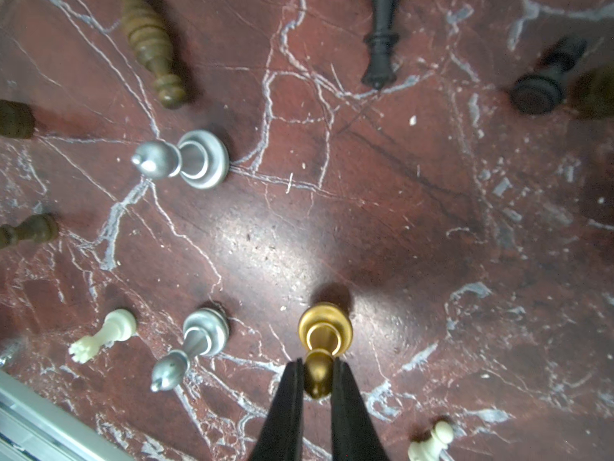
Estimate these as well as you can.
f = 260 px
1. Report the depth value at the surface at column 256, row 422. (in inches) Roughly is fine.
approx. 6 in
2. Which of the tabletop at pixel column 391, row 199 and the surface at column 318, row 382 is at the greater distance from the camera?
the tabletop at pixel column 391, row 199
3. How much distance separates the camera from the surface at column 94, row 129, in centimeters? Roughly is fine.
approx. 14 cm
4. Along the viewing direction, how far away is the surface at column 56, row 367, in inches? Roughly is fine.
approx. 7 in
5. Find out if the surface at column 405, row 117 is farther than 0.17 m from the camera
no
